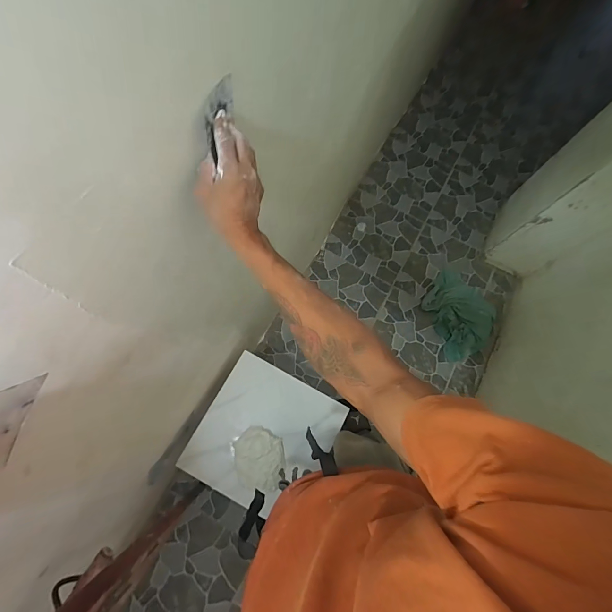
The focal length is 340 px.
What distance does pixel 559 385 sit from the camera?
3.329ft

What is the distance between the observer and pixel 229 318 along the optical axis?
0.88 meters

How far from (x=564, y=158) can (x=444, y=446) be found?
1264 mm

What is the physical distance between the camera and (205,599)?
1109 millimetres

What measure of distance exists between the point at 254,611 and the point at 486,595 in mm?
253

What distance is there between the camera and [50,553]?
60.6 centimetres

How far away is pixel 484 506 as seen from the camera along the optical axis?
21.3 centimetres

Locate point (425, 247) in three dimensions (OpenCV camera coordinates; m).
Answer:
(0.545, -0.269, 1.532)

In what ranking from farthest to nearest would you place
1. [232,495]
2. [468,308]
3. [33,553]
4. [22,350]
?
[468,308], [232,495], [33,553], [22,350]

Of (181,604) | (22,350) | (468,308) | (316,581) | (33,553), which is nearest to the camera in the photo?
(316,581)

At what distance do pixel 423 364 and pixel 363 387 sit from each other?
1.11 meters

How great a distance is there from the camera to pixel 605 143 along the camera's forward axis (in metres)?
0.91

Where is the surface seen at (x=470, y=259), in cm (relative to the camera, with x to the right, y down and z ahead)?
(76.4, -21.4, 156.0)

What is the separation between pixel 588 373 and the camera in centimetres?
90.2

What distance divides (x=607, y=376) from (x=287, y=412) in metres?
0.84

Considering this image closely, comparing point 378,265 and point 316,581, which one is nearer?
point 316,581

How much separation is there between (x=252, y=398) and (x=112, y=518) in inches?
17.49

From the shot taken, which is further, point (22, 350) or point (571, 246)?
point (571, 246)

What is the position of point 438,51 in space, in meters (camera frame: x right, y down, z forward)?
(0.637, -1.218, 1.605)

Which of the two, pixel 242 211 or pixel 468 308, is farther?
pixel 468 308

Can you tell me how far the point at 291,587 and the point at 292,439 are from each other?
0.70 meters

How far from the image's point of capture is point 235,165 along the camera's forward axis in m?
0.38

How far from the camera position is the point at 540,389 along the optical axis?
109.7cm
